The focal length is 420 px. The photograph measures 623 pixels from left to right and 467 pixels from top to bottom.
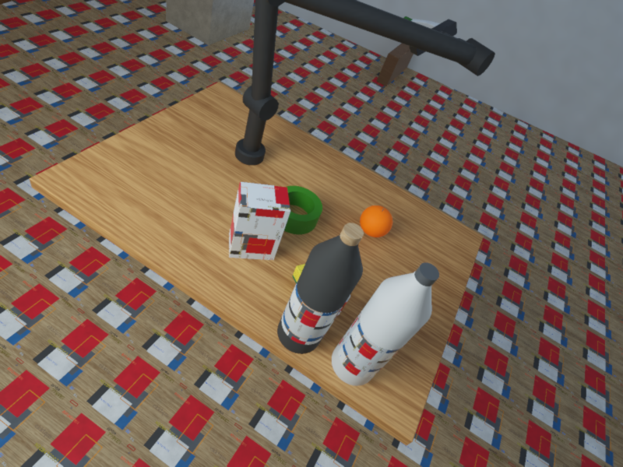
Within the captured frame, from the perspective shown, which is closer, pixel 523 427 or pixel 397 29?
pixel 397 29

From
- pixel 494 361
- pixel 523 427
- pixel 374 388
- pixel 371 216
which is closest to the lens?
pixel 374 388

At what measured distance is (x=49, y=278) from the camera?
4.833ft

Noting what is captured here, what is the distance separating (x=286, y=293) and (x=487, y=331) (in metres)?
1.34

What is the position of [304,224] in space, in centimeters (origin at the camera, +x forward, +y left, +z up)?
(96.0, 1.7, 2.1)

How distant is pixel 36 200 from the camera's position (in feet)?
5.46

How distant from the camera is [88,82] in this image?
222.7cm

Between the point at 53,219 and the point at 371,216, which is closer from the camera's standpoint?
the point at 371,216

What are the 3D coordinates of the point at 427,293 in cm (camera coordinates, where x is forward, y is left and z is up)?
(59.6, -16.5, -8.6)

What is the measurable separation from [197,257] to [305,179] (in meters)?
0.39

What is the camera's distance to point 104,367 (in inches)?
52.47

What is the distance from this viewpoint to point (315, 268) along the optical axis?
2.049ft

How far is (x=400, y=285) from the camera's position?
60.8 centimetres

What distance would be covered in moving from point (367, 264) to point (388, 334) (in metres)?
0.36

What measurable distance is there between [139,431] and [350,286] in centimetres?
98.1

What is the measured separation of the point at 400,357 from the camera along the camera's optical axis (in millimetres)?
844

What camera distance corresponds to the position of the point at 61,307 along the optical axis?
1420 mm
